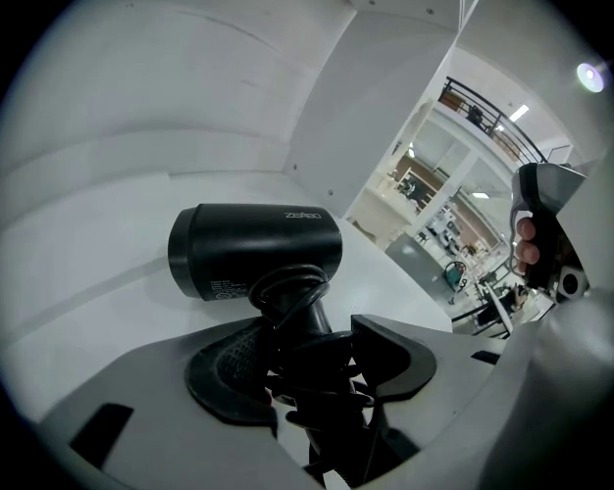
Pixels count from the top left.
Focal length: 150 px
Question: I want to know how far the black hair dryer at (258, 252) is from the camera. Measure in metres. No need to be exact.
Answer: 0.10 metres

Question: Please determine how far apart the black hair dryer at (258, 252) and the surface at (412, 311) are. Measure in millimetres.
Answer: 279 millimetres

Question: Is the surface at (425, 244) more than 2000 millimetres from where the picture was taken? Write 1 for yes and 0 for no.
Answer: 1

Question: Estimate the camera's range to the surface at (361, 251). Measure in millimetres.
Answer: 284 millimetres

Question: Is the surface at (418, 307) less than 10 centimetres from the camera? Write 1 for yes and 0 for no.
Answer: 0

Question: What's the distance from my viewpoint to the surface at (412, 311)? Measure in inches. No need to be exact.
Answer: 9 inches

